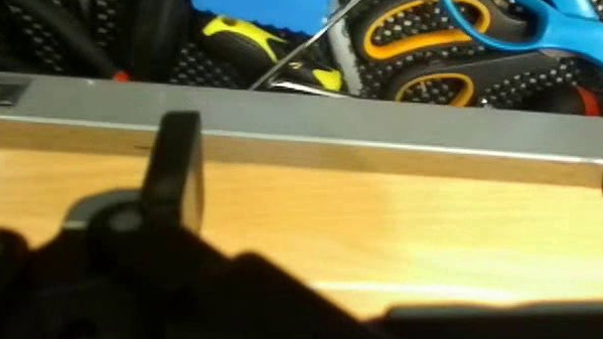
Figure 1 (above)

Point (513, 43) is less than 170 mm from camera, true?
no
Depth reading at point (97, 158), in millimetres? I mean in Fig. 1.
269 mm
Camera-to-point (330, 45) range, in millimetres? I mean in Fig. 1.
381 mm
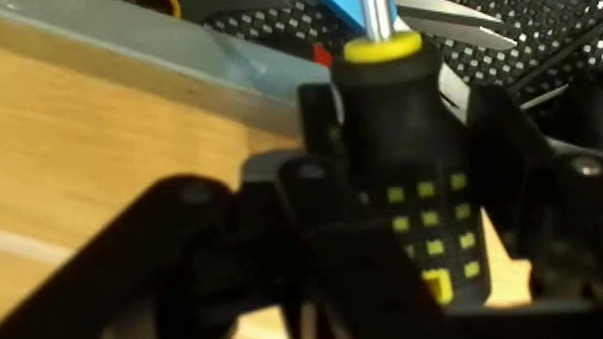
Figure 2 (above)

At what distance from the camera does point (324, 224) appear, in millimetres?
105 mm
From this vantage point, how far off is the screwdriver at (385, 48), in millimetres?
149 mm
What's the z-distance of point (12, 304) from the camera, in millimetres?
214 mm
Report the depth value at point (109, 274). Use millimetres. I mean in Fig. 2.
98 mm
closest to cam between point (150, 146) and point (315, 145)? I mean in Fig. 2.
point (315, 145)
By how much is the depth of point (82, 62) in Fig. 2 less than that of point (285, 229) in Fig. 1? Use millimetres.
102 mm
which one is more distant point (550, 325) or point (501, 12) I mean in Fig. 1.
point (501, 12)
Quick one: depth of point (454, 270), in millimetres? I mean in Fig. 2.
153 mm
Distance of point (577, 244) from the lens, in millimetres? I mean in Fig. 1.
291 mm
